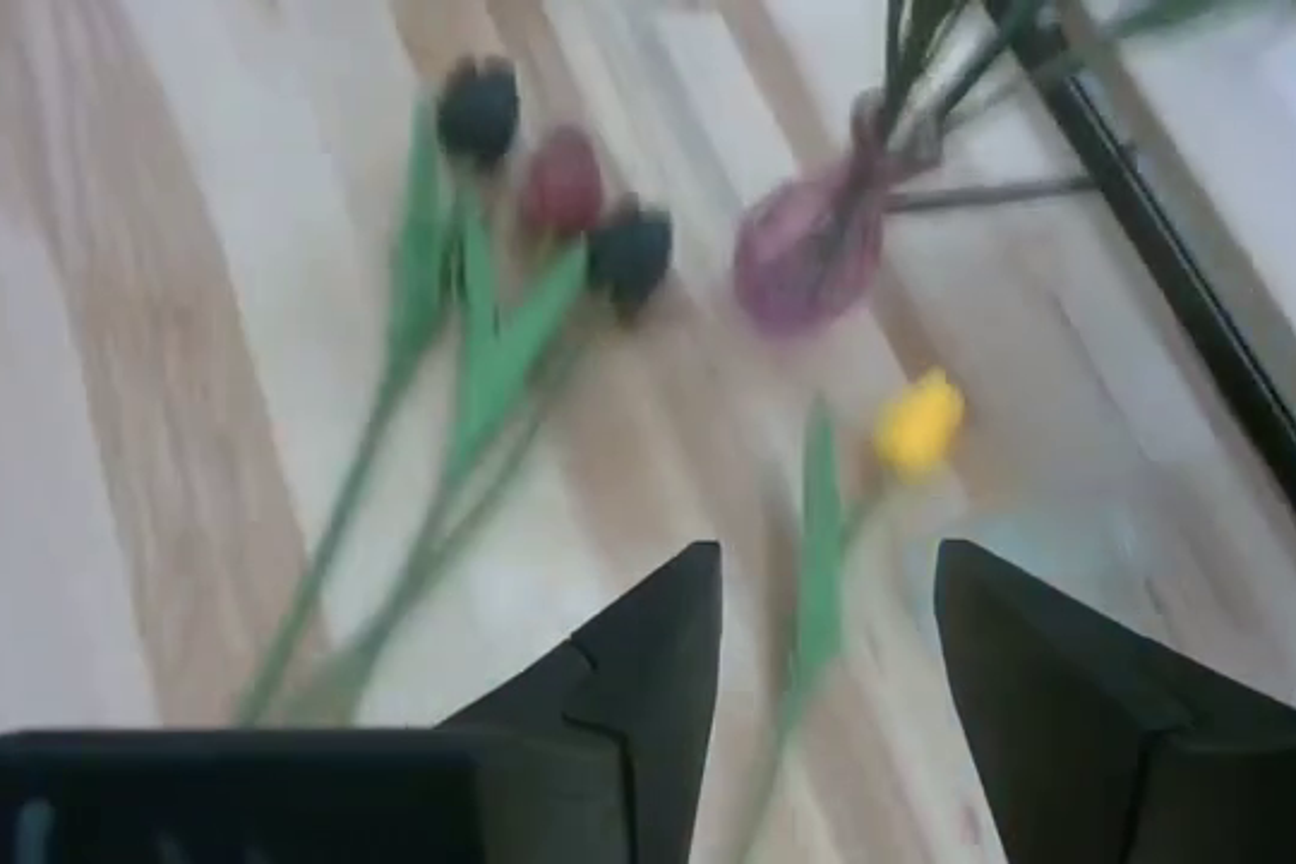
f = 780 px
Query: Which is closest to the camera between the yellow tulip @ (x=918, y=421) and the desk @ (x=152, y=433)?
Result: The nearer one is the desk.
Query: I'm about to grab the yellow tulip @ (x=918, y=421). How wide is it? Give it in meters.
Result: The yellow tulip @ (x=918, y=421): about 0.046 m.
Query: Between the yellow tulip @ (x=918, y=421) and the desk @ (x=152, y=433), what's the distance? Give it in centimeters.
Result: Approximately 27.8 cm.
